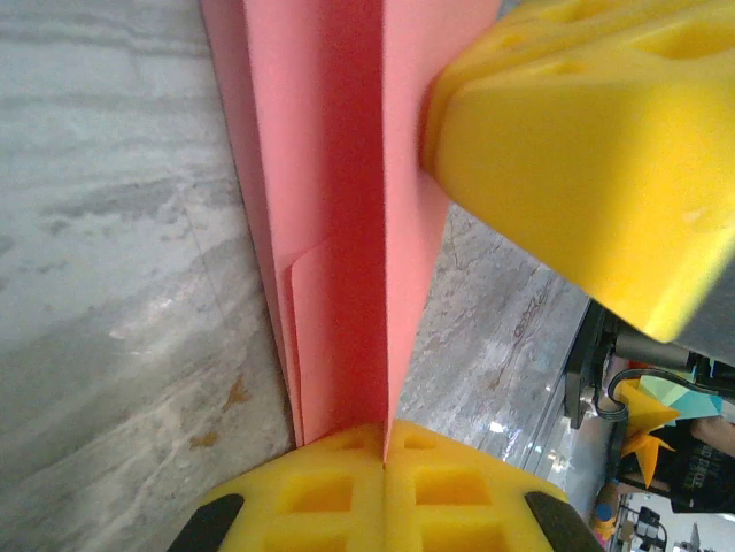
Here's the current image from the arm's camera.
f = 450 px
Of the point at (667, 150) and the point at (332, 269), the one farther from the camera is the point at (332, 269).
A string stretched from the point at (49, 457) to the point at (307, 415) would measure 39 mm.
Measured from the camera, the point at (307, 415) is 78 mm away.
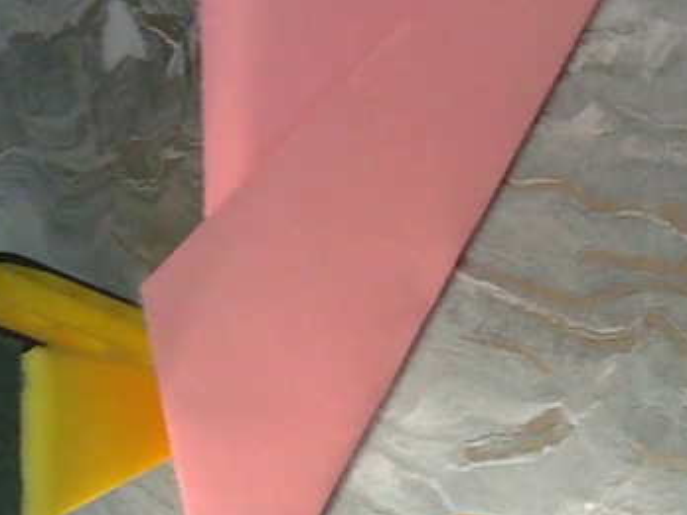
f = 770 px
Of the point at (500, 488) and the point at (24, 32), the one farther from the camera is the point at (24, 32).
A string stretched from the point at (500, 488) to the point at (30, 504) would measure 88 mm.
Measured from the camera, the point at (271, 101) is 164 mm away.
